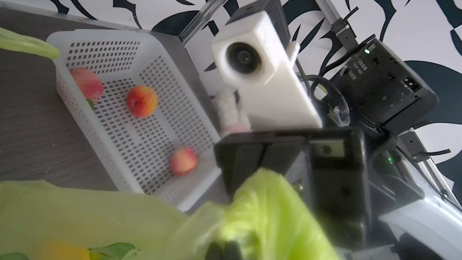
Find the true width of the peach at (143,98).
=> Approximately 6.7 cm
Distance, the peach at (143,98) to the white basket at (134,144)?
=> Approximately 9.7 cm
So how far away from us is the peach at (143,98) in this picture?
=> Approximately 51.0 cm
